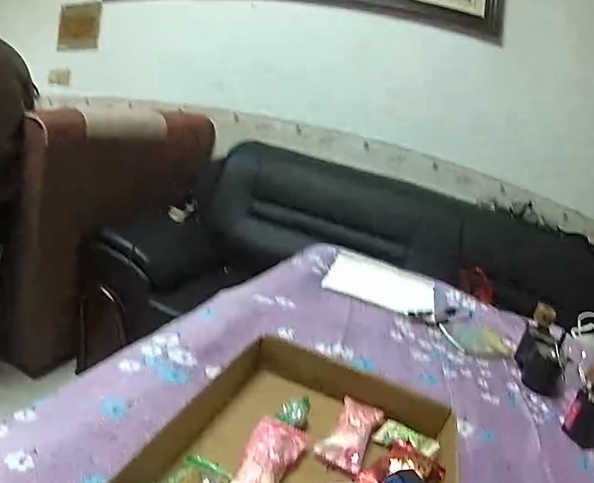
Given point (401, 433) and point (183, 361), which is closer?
point (401, 433)

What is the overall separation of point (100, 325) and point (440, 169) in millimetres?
1394

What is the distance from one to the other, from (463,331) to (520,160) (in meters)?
1.302

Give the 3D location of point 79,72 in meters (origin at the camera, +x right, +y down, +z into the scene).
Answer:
(-1.087, -0.963, 2.184)

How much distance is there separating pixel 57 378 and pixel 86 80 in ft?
5.217

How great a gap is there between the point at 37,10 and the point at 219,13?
119.5 cm

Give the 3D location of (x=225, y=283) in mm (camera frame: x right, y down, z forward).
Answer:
(-241, 143, 1552)

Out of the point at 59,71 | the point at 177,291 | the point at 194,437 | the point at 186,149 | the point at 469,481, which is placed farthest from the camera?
the point at 59,71

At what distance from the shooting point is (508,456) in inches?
15.42

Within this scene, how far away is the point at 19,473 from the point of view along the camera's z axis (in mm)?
218

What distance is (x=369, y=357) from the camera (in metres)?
0.508

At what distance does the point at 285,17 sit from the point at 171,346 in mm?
1792

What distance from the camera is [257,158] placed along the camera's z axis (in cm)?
179.2

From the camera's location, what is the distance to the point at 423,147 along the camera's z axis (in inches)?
70.50

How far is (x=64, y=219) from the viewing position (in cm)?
125.9

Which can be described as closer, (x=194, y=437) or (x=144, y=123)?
(x=194, y=437)

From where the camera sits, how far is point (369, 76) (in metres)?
1.802

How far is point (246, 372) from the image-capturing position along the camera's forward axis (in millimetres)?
402

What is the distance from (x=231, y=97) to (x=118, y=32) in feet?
2.406

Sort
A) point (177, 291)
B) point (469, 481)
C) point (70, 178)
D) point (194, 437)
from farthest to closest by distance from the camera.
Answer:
point (177, 291)
point (70, 178)
point (469, 481)
point (194, 437)

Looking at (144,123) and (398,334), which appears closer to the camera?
(398,334)

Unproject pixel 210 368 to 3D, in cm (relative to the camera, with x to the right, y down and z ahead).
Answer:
(-7.7, 11.4, 40.1)

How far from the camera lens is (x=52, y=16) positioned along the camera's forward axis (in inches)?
85.20
